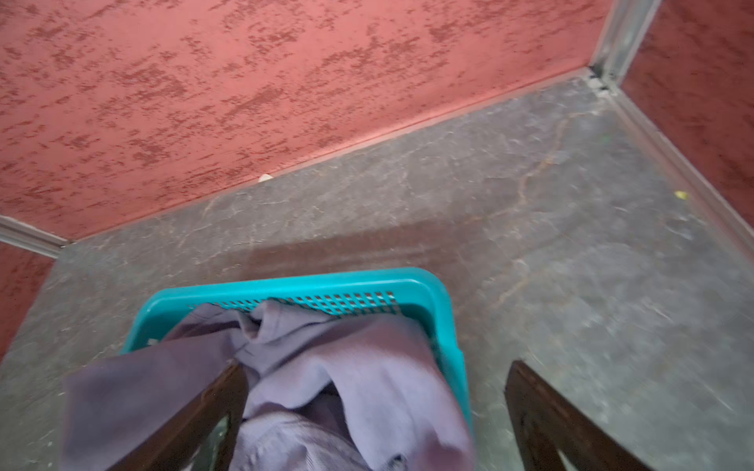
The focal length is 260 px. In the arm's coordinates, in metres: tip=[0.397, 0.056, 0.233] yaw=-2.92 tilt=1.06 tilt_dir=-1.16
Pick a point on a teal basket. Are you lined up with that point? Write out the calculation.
Teal basket: pixel (404, 291)
Where the gripper would land if lowered straight down: (424, 395)
Offset right in the image: about -0.014 m
Offset up in the image: about 0.079 m
Image right, in the arm's axes = (cos(yaw), sin(yaw)) = (cos(-2.92), sin(-2.92)) = (-0.976, -0.220)
Image up, in the arm's axes = (-sin(yaw), cos(yaw)) = (0.220, -0.976)
Move = offset right * image right + offset up * image up = -0.014 * (-0.976, -0.220) + 0.079 * (0.220, -0.976) = (0.031, -0.074) m
Goal = tip + move = (0.397, 0.056) + (0.031, -0.074) = (0.428, -0.018) m
Distance to move = sqrt(0.031^2 + (-0.074)^2) = 0.080 m
Lined up (within 0.02 m)? 0.080 >= 0.02, so no
